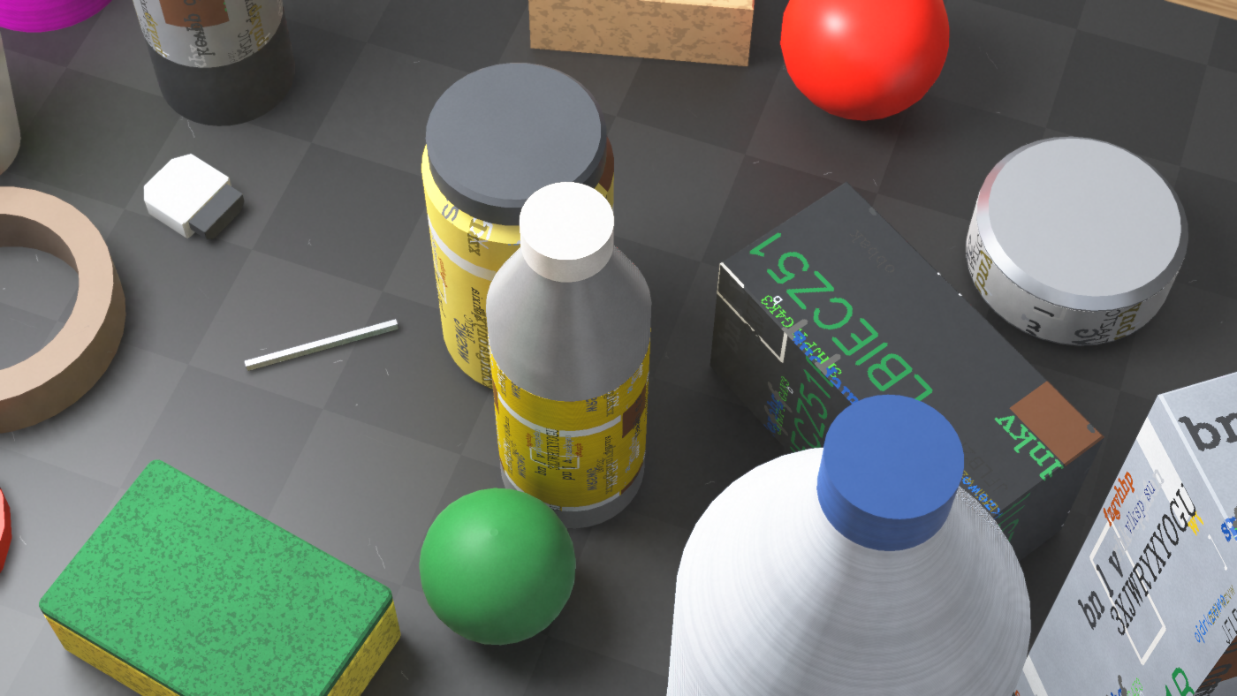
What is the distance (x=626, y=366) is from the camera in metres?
0.662

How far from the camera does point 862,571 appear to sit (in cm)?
43.2

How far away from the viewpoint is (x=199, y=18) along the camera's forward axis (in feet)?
2.587

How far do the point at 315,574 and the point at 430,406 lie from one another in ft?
0.342

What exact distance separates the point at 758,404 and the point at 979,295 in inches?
4.38

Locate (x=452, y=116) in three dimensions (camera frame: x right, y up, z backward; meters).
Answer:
(-0.058, 0.081, -0.686)

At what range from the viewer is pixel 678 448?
770 mm

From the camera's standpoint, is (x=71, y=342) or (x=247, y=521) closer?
(x=247, y=521)

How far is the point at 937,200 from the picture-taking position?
83.2cm

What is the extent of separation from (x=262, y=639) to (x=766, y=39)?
0.362 metres

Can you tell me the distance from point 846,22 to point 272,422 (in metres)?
0.284

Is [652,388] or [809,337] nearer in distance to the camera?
[809,337]

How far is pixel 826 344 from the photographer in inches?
27.79

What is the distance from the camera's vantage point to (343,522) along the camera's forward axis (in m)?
0.752

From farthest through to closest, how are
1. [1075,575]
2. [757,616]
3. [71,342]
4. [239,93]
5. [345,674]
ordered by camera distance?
[239,93] → [71,342] → [345,674] → [1075,575] → [757,616]

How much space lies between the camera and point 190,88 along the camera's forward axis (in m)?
0.829

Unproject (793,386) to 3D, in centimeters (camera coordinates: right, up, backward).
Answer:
(6.5, -1.4, -72.9)

